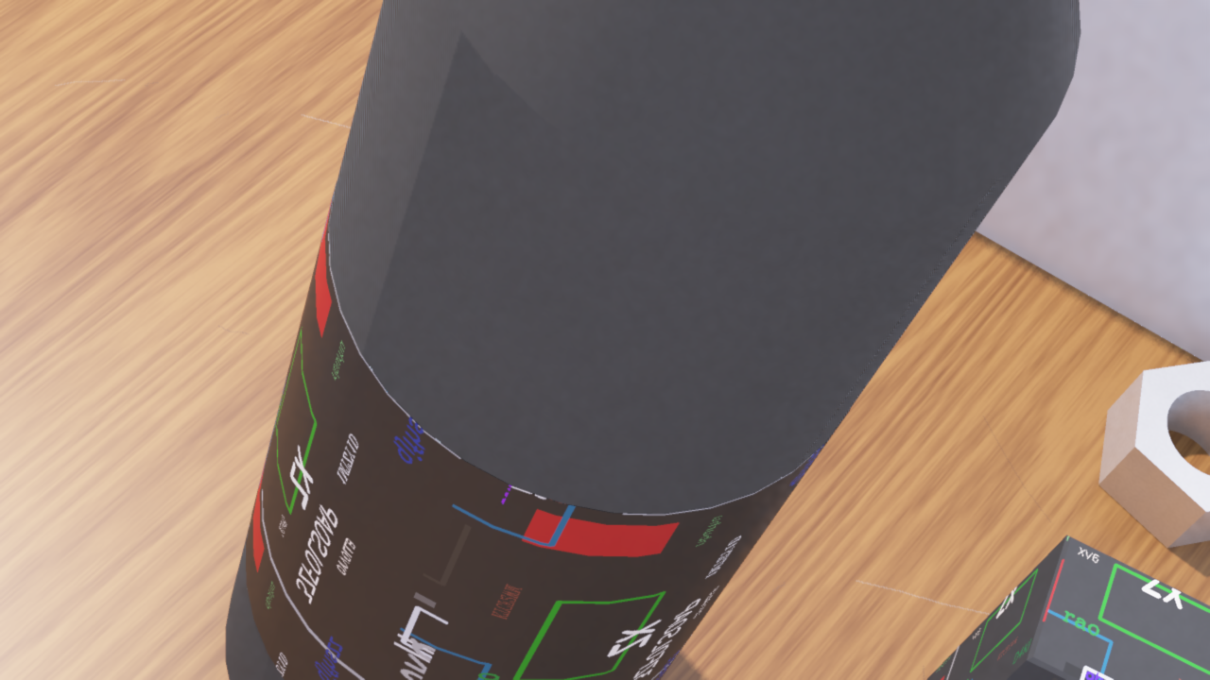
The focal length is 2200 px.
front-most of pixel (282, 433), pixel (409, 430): pixel (409, 430)
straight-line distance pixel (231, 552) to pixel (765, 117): 253 mm
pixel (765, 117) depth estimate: 250 mm
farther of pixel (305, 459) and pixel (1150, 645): pixel (1150, 645)
